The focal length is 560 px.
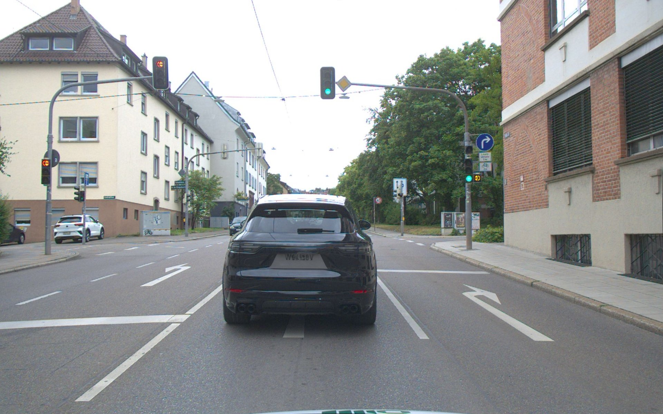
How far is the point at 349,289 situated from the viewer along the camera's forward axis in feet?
21.3

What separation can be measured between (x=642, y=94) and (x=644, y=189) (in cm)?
198

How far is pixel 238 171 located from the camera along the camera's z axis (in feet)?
234

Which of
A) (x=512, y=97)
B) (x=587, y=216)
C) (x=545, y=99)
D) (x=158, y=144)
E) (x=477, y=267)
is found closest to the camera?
(x=587, y=216)

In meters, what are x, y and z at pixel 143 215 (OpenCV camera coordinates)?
(-13.04, 0.73, 37.64)

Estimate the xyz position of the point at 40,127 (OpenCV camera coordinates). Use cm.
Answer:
(-1957, -479, 3684)

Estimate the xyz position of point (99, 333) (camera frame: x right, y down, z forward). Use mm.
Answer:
(-2934, 1522, 6880)

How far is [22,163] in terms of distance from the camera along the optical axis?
36.7 meters

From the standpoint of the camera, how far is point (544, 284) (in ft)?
36.0

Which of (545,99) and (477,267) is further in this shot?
(545,99)

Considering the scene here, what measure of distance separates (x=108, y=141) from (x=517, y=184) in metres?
28.2

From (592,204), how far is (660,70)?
3535 mm

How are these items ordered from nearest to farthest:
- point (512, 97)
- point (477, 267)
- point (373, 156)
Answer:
1. point (477, 267)
2. point (512, 97)
3. point (373, 156)

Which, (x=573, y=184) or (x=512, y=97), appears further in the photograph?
(x=512, y=97)

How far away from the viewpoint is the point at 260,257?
6571 millimetres

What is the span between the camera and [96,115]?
37080 mm

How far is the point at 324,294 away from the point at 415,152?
40.2 metres

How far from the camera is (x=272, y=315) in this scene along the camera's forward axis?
21.3 feet

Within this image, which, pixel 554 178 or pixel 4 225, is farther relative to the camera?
pixel 4 225

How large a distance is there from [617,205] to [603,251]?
122 centimetres

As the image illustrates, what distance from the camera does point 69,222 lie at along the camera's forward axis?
3194 centimetres

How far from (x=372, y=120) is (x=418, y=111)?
12887 mm

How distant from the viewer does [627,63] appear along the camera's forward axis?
12.2 m
